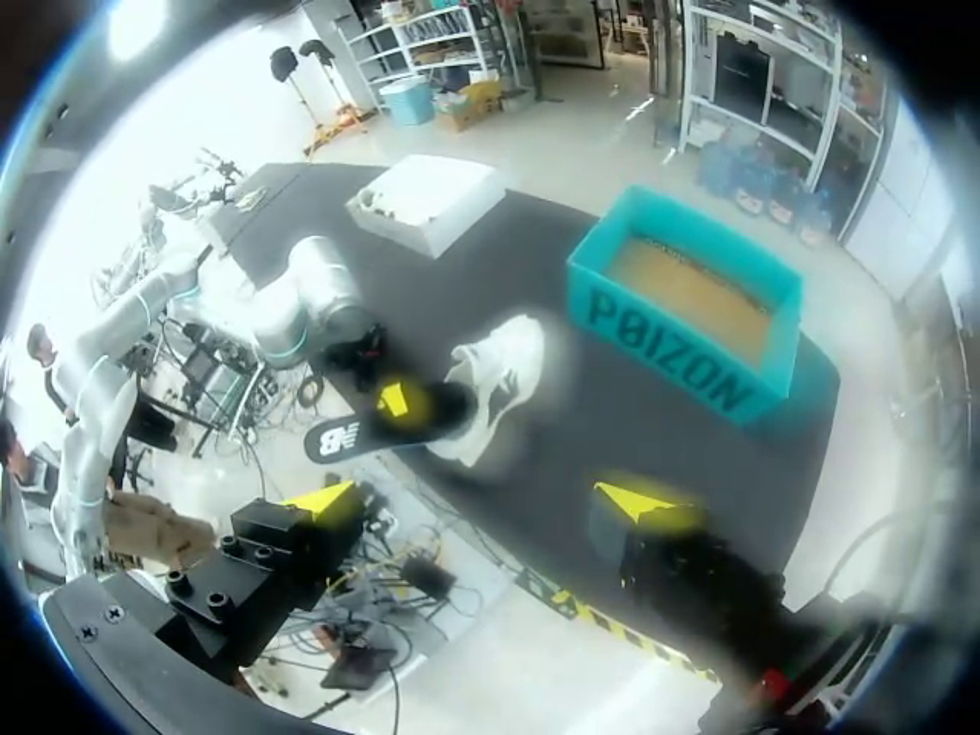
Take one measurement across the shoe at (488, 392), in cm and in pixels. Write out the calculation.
Actual size ≈ 26.0 cm
Endpoints: (468, 466), (509, 320)
Apparent size = √((509 - 468)² + (466 - 320)²) = 152 px
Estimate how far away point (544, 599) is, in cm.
99.6
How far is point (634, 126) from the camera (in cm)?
210.9
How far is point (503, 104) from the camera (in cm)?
254.4
